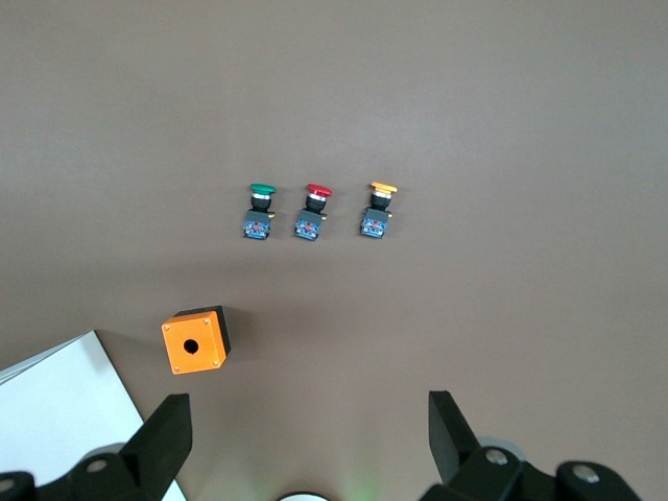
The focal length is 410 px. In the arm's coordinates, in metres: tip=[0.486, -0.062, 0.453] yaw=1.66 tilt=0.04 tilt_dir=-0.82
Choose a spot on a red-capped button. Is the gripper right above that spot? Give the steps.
Red-capped button: pixel (318, 190)
Spot straight below the gripper: (336, 248)
Error right in the picture ≈ -0.024 m
Error up in the picture ≈ 0.088 m
Picture right, in the arm's axes = (cos(yaw), sin(yaw)) = (cos(1.66), sin(1.66)) = (-0.089, 0.996)
Picture up, in the arm's axes = (-sin(yaw), cos(yaw)) = (-0.996, -0.089)
Move = error right × picture right + error up × picture up = -0.024 × (-0.089, 0.996) + 0.088 × (-0.996, -0.089) = (-0.086, -0.032) m
Goal = tip + move = (0.486, -0.062) + (-0.086, -0.032) = (0.400, -0.094) m
Length of the move = √((-0.086)² + (-0.032)²) = 0.092 m
Lined up (within 0.02 m)? 0.092 ≥ 0.02, so no
